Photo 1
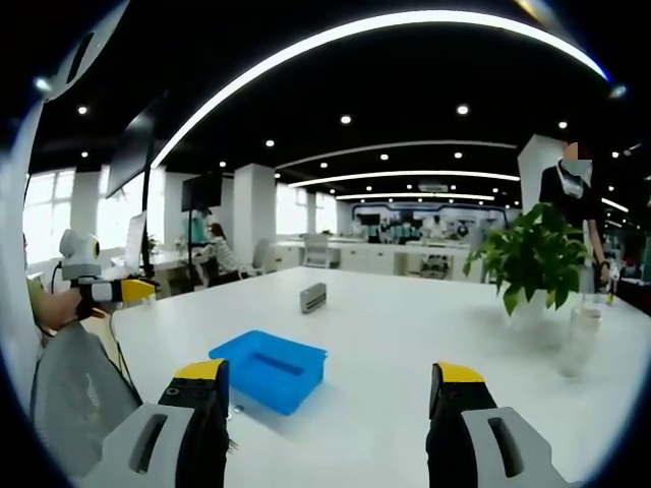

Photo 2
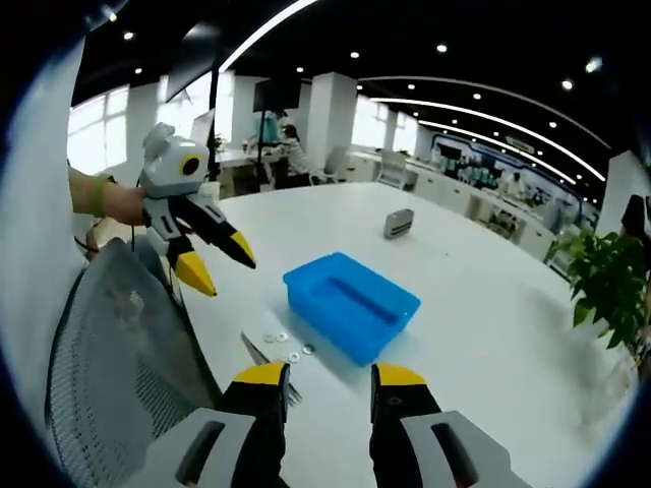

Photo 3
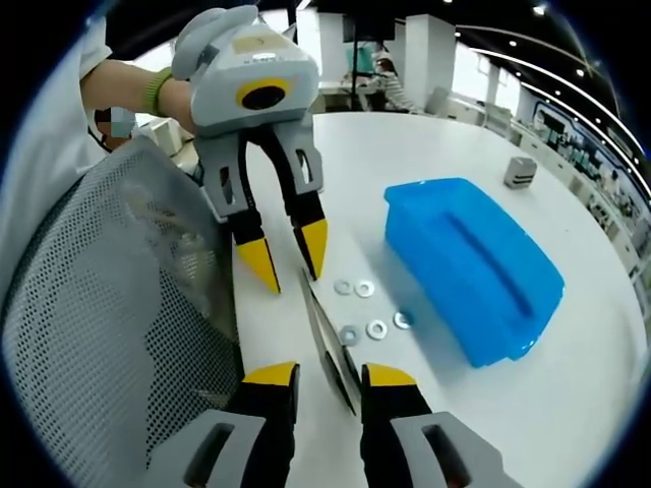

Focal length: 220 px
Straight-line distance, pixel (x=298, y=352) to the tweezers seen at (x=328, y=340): 2.3 centimeters.
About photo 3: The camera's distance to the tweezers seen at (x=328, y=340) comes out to 14.7 centimeters.
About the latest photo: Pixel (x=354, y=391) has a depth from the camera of 12.3 centimeters.
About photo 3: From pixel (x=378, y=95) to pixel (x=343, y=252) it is 242.8 centimeters.
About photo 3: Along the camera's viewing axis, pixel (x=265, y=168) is 31.8 centimeters out.
